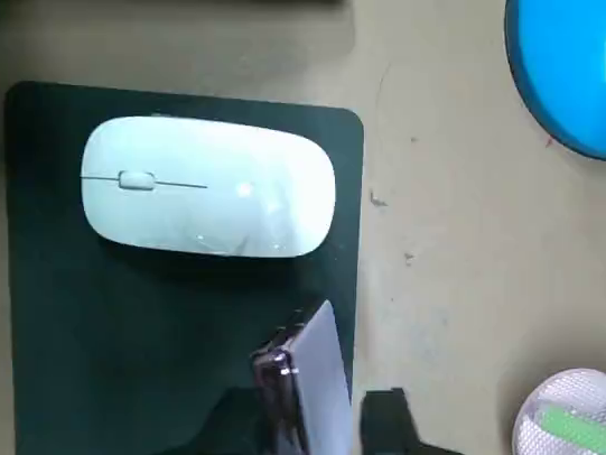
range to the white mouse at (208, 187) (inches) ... 7.3
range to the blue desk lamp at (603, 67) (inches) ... 9.0
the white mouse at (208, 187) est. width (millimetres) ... 57
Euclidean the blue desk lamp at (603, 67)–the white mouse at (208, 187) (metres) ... 0.213
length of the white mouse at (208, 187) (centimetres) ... 11.0
